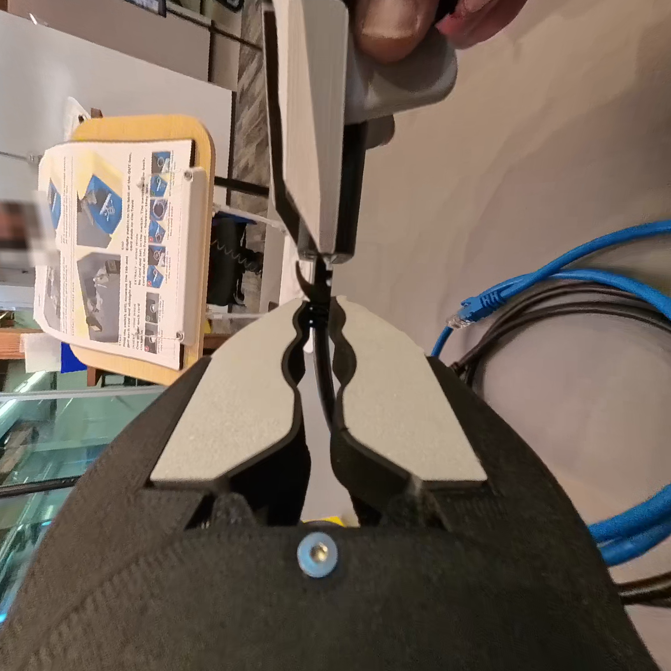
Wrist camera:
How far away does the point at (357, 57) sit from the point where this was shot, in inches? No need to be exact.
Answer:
4 in
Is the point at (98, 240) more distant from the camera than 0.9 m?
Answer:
no
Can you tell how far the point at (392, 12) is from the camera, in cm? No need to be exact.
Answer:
9 cm
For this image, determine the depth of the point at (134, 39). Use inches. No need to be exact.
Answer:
156 in
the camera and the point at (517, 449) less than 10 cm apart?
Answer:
yes
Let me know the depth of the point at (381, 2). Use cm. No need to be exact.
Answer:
9 cm
